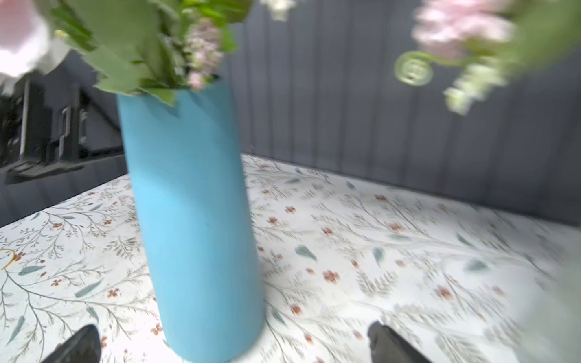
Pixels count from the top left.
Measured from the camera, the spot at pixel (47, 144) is 0.179m away.
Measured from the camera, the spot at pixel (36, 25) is 0.075m away.
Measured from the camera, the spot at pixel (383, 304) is 0.294m away.
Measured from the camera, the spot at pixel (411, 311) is 0.288m away.
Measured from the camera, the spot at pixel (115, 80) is 0.119m away.
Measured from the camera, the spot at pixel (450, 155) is 0.478m away.
